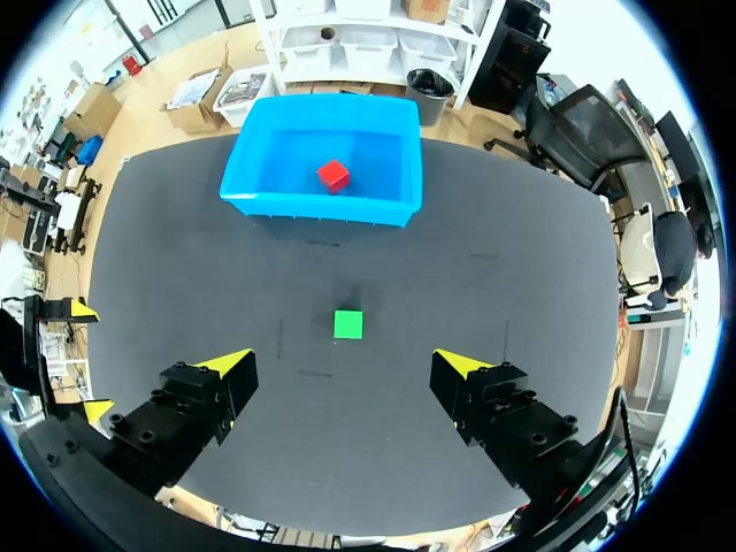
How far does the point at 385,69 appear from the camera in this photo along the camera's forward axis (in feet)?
3.286

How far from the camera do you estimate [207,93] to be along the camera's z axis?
91.9 cm

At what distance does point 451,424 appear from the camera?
0.831 ft

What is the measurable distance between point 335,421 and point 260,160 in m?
0.369

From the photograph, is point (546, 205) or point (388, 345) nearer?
point (388, 345)

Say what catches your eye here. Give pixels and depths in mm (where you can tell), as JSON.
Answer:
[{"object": "green cube", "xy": [347, 323], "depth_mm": 253}, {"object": "blue plastic box", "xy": [316, 209]}, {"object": "red cube", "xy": [335, 175], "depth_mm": 279}]

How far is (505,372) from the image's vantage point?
0.238 ft

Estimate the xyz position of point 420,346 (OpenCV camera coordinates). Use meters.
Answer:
(0.079, 0.093, 0.274)

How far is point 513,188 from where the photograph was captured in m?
0.310

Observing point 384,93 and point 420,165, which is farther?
point 384,93

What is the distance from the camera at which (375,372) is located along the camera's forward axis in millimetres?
270

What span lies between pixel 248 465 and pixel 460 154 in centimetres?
56.7

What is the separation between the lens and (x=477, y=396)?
6.7cm

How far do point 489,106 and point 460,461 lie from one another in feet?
6.016

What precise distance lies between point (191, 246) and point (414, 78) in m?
1.270

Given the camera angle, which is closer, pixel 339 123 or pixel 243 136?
pixel 243 136

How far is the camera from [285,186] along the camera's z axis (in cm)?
31.1

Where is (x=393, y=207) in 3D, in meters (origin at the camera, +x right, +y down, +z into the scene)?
(0.039, -0.060, 0.232)
